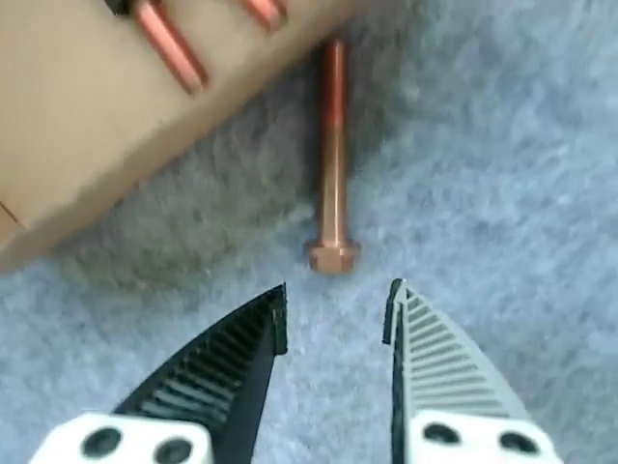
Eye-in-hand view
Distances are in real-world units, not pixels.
The Euclidean distance from the spot at x=472, y=147 to the spot at x=536, y=62 measures 3.0 cm.
Seen from the camera, the spot at x=254, y=247 lies at a depth of 15.4 cm.
From the lens, the spot at x=298, y=282 is about 15.7 cm away.
The picture puts the spot at x=432, y=191 at a depth of 14.6 cm.
The 3D distance between the spot at x=298, y=282 and the spot at x=254, y=247 comes to 2.0 cm.
Of the spot at x=569, y=346 and the spot at x=536, y=62, the one nearer the lens is the spot at x=536, y=62.
